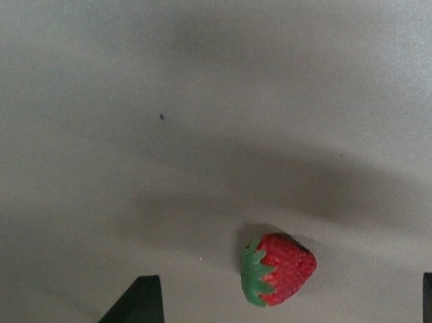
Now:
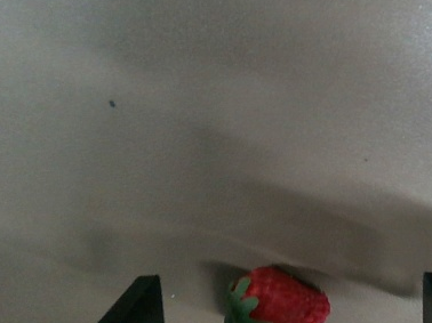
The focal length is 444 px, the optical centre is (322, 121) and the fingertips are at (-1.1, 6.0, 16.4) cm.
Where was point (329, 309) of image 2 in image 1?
[316, 264]
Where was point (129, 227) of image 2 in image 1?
[170, 206]
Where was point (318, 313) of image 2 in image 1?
[308, 264]
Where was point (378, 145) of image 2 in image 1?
[350, 145]
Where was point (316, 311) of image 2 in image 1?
[307, 262]
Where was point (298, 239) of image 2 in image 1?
[294, 213]
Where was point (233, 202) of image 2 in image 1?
[247, 187]
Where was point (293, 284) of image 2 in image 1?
[290, 244]
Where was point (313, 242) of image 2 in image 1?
[304, 216]
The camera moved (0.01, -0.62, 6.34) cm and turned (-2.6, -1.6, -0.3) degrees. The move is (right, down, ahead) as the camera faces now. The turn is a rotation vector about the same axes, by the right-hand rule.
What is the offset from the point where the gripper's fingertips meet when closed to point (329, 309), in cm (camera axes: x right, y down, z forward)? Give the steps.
Same point in image 1: (316, 264)
Lens distortion: small
Without the rotation = (316, 264) rotated by (2.6, 1.6, 0.3) degrees = (328, 242)
Parallax in y = 242 - 309 = -67 px
Pixels from centre = 242 - 121 = 121 px
Depth = (focal length * move down - pixels from centre * move ahead) / parallax = (444 * (-0.62) - 121 * 6.34) / (-67) = (-275.28 - 767.14) / (-67) = -1042.42 / (-67) = 15.6 cm
Right of the camera = (x - centre x) * depth / focal length = (329 - 322) * 15.6 / 444 = 0.2 cm
Down from the camera = (y - centre y) * depth / focal length = (309 - 121) * 15.6 / 444 = 6.6 cm
From the fingertips = (right, down, depth) - fingertips = (0.2, 6.6, 15.6) - (-1.1, 6.0, 16.4) = (1.3, 0.6, -0.8) cm
Is that point where the fingertips would close? yes
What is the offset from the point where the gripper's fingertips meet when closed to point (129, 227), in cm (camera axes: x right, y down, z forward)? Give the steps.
Same point in image 1: (170, 206)
Lens distortion: small
Without the rotation = (170, 206) rotated by (2.6, 1.6, 0.3) degrees = (184, 184)
Parallax in x = 184 - 129 = 55 px
Pixels from centre = 184 - 322 = -138 px
Depth = (focal length * move right - pixels from centre * move ahead) / parallax = (444 * 0.01 - (-138) * 6.34) / 55 = (4.44 - (-874.92)) / 55 = 879.36 / 55 = 16.0 cm
Right of the camera = (x - centre x) * depth / focal length = (129 - 322) * 16.0 / 444 = -7.0 cm
Down from the camera = (y - centre y) * depth / focal length = (227 - 121) * 16.0 / 444 = 3.8 cm
From the fingertips = (right, down, depth) - fingertips = (-7.0, 3.8, 16.0) - (-1.1, 6.0, 16.4) = (-5.9, -2.2, -0.4) cm
Is that point where the fingertips would close? no
